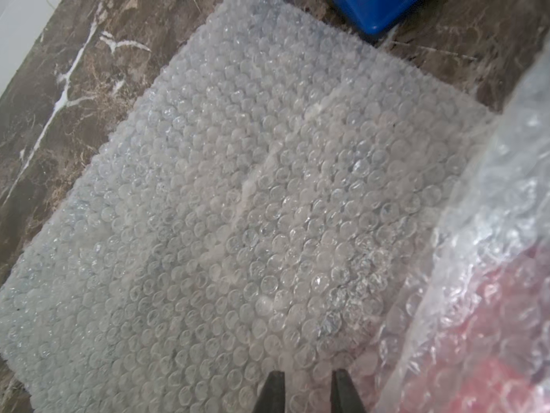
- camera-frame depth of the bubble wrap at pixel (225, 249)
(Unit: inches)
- 6.4 inches.
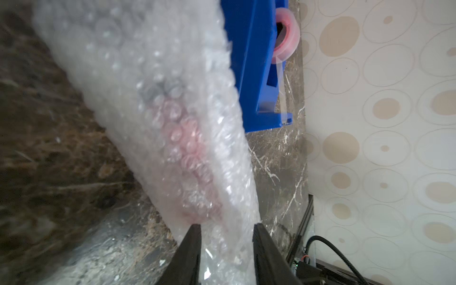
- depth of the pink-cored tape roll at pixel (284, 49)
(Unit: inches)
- 6.4 inches.
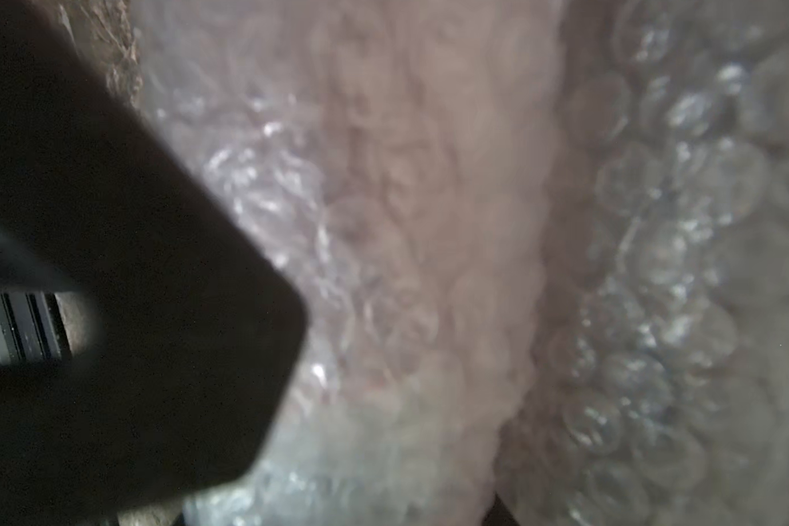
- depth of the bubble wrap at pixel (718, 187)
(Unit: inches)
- 2.7 inches.
